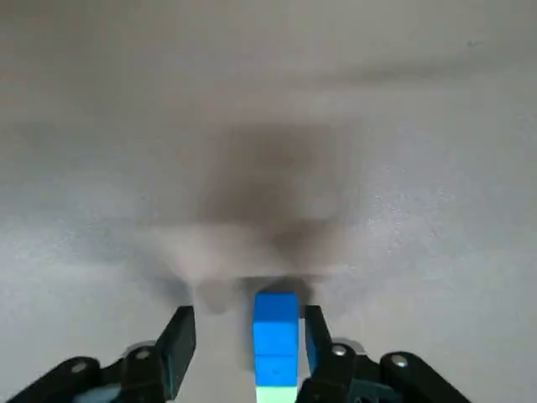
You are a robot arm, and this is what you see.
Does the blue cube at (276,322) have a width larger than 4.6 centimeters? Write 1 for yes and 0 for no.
0
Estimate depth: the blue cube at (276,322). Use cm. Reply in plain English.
Relative to the camera, the blue cube at (276,322) sits at a depth of 13.0 centimeters.
